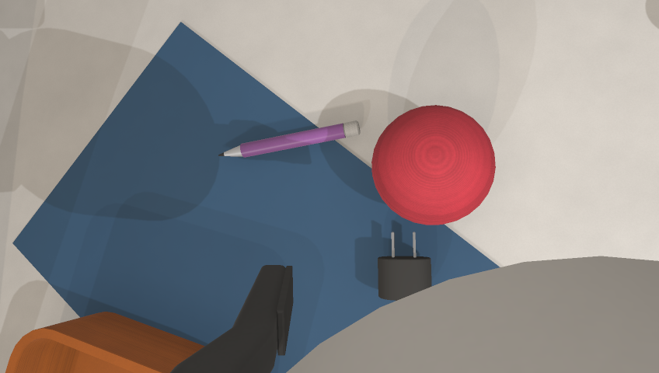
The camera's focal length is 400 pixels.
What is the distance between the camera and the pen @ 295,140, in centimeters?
26.5 centimeters.

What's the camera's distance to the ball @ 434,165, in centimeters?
19.0 centimeters.

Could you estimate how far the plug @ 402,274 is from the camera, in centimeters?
22.5 centimeters.

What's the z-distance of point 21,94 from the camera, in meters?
0.327 meters.

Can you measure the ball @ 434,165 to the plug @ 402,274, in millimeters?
70 millimeters.

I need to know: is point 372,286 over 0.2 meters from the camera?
Yes.

